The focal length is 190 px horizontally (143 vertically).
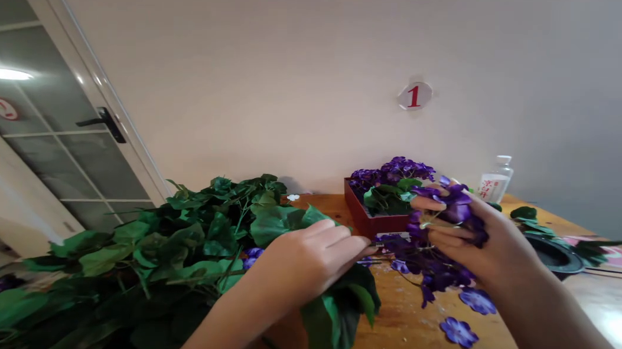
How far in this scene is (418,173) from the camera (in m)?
0.573

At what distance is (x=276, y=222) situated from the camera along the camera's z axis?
0.678 ft

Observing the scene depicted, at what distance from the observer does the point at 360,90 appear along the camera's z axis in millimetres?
585

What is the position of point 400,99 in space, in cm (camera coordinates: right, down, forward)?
(28.3, -31.3, 57.1)

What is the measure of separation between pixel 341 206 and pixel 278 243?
20.19 inches

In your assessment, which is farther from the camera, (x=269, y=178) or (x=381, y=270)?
(x=269, y=178)

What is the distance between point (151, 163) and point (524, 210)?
1357 millimetres

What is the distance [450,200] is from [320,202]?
547 mm

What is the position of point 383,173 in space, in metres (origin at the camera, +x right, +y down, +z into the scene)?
(0.240, -0.004, 0.592)

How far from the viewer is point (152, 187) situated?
0.914 meters

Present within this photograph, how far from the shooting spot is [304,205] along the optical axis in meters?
0.666

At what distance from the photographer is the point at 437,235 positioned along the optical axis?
0.166m

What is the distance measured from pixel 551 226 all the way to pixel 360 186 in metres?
0.532

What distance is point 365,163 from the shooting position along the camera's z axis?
683mm

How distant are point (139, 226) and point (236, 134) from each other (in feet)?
1.481

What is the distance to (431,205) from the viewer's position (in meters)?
0.167

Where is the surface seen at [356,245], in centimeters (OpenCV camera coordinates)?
(4.1, 8.4, 15.9)

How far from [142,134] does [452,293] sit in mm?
1128

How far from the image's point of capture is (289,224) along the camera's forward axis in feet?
0.689
